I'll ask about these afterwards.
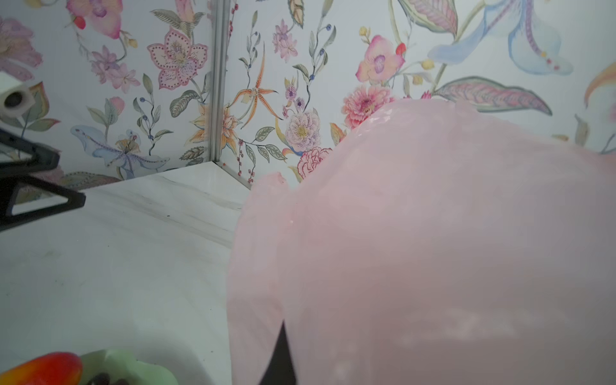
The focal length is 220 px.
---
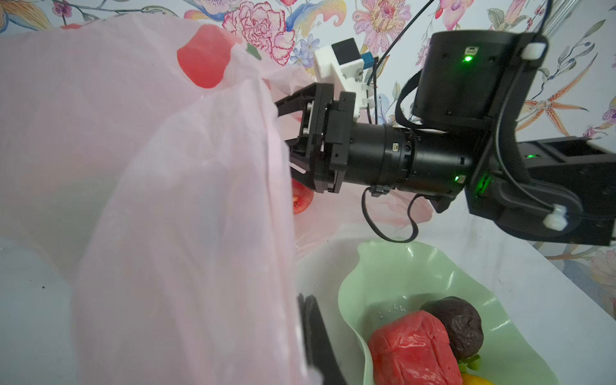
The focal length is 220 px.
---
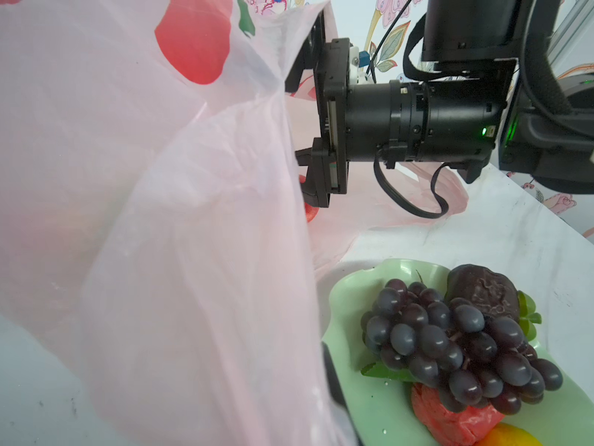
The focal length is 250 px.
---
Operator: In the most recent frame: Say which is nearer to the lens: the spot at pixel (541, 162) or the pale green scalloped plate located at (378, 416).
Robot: spot at pixel (541, 162)
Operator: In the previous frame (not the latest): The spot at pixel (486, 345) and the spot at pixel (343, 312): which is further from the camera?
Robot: spot at pixel (486, 345)
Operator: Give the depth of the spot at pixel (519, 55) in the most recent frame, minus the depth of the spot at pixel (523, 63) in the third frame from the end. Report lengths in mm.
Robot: -203
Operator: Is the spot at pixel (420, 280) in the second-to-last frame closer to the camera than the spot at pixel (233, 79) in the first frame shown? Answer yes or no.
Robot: yes
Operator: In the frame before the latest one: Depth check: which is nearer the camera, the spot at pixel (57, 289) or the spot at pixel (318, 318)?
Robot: spot at pixel (318, 318)
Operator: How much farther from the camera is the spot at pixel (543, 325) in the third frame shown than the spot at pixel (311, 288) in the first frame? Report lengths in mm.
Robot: 67
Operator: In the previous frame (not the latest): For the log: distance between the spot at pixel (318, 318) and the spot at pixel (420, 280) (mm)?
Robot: 269
